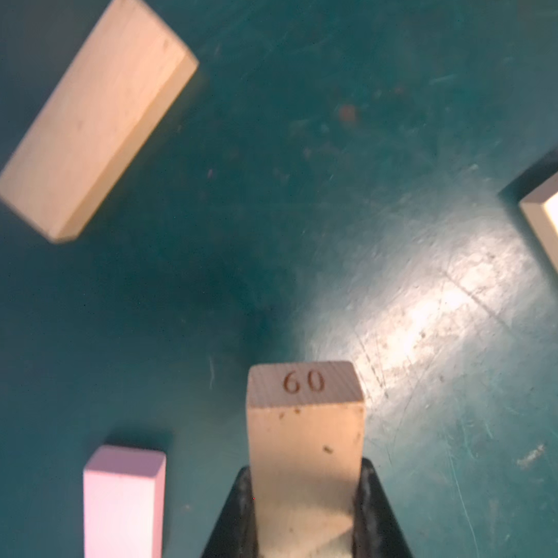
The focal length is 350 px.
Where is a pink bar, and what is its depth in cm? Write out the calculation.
Position in the image: (124, 473)
Endpoints: (83, 501), (163, 501)
Size in pixels = 163 - 83 = 80 px
Physical size ≈ 3.2 cm
Depth = focal length · physical size / size in pixels = 350 · 3.2 / 80 = 14.0 cm
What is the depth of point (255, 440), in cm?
7.8
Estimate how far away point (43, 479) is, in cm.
15.9
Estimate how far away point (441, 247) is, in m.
0.138
